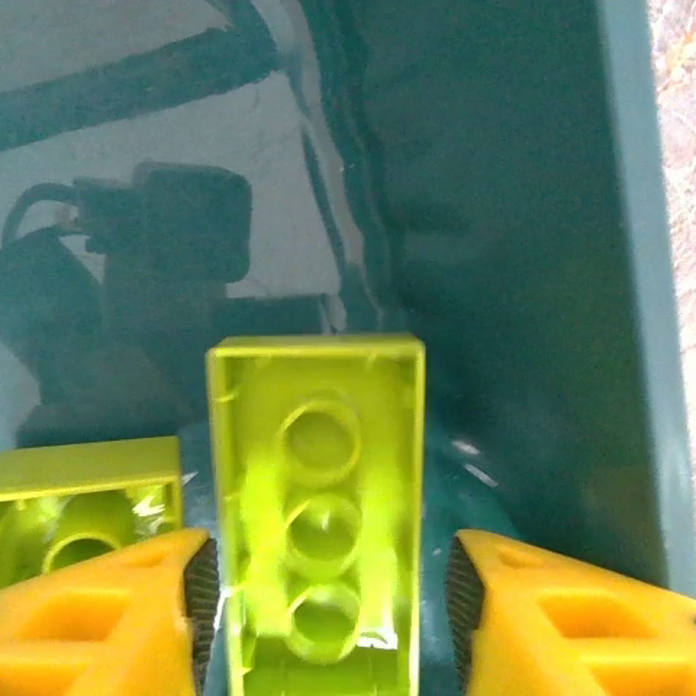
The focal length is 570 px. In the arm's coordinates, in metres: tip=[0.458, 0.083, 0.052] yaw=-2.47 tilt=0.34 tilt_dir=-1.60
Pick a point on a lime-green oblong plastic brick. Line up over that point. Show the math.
Lime-green oblong plastic brick: at (337, 561)
Going straight down, the gripper lands at: (334, 556)
Offset right in the image ≈ 0.000 m
Offset up in the image ≈ 0.001 m
Image right, in the arm's axes = (cos(yaw), sin(yaw)) = (cos(-2.47), sin(-2.47)) = (-0.783, -0.622)
Image up, in the arm's axes = (-sin(yaw), cos(yaw)) = (0.622, -0.783)
Move = offset right × image right + offset up × image up = 0.000 × (-0.783, -0.622) + 0.001 × (0.622, -0.783) = (0.001, -0.001) m
New position = tip + move = (0.458, 0.083) + (0.001, -0.001) = (0.459, 0.082) m
Length of the move = √(0.001² + (-0.001)²) = 0.001 m
Lined up before the move (within 0.02 m)? 0.001 < 0.02, so yes
